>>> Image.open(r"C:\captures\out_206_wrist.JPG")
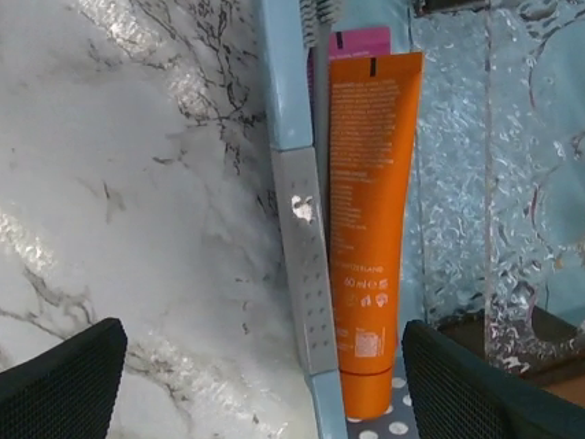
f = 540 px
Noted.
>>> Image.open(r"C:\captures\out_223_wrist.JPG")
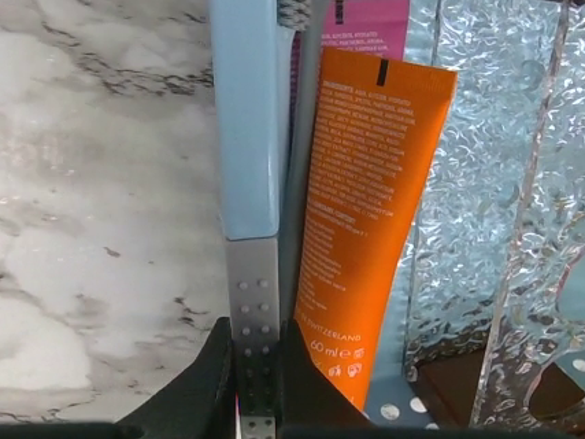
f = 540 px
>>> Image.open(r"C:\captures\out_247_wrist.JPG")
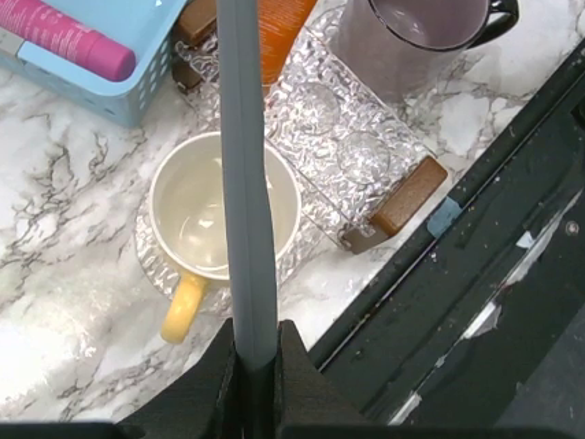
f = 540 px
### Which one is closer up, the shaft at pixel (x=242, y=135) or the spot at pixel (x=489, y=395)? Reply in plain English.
The shaft at pixel (x=242, y=135) is in front.

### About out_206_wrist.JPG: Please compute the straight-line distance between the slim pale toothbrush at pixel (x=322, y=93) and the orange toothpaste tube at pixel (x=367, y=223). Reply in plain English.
Best guess: 5.9 centimeters.

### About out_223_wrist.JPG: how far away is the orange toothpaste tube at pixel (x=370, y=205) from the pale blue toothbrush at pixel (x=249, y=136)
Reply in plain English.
6.2 centimeters

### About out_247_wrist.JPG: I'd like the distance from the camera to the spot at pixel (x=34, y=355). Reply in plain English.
Its depth is about 34.4 centimeters.

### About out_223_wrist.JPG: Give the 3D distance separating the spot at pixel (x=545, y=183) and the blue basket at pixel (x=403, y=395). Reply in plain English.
Straight line: 13.5 centimeters.

